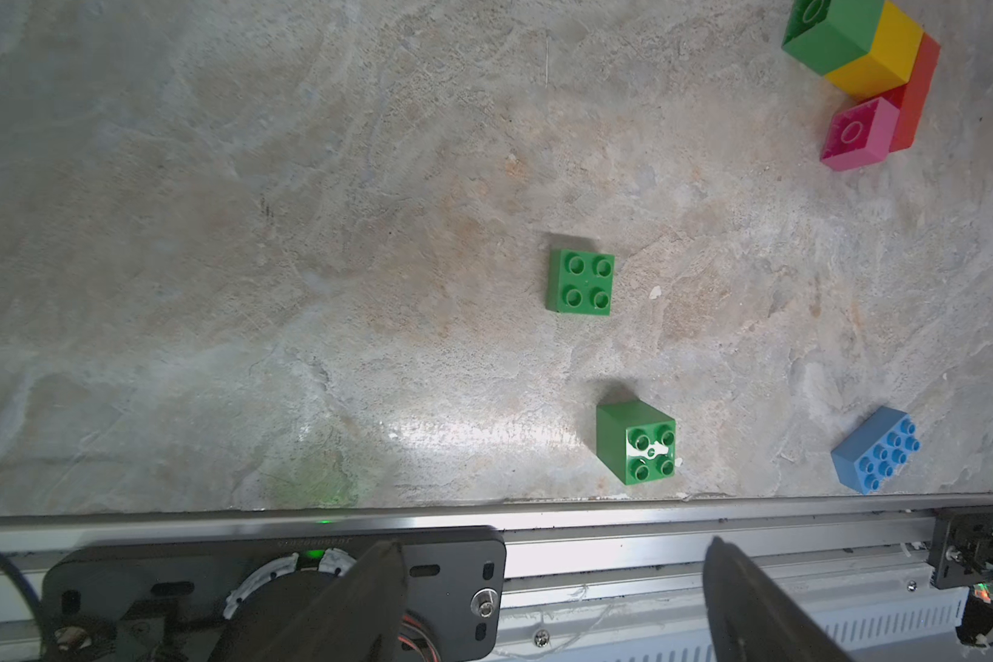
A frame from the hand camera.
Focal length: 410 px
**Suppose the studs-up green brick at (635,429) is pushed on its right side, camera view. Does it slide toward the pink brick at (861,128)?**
No.

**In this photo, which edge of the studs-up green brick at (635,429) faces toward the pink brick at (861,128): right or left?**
Right.

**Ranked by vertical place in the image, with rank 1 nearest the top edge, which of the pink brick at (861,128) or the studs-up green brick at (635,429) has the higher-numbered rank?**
The studs-up green brick.

